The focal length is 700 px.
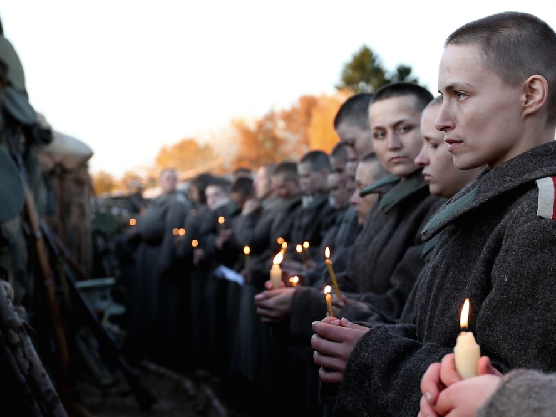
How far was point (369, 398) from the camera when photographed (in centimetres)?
187

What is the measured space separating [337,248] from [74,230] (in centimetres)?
606

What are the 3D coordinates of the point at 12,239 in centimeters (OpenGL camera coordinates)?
(-180, -21, -470)

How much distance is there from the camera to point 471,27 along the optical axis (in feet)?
6.16

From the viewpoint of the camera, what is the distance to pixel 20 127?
5459 mm

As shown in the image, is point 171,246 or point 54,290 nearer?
point 54,290

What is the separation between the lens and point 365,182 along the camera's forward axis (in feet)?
13.7

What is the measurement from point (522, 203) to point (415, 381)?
0.51 metres

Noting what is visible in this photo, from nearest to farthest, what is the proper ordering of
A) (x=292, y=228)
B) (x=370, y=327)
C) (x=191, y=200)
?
(x=370, y=327), (x=292, y=228), (x=191, y=200)

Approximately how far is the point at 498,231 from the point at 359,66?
45021 millimetres

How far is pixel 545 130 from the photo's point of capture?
6.01ft

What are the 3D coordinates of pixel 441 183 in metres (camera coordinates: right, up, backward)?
(0.61, 0.09, -2.62)

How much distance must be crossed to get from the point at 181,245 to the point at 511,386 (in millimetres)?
8685

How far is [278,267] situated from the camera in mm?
2907

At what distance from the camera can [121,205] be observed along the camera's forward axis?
67.4 feet

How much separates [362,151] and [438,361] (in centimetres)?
330

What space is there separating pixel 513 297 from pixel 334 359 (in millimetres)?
622

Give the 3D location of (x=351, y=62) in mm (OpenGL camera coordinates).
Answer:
(4788, 9519, -45692)

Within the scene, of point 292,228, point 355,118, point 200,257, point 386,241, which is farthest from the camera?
point 200,257

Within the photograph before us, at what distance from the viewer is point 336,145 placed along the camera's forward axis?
6.23 metres

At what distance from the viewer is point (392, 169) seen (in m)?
3.44

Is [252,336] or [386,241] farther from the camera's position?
[252,336]

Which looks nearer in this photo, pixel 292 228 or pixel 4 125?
pixel 4 125
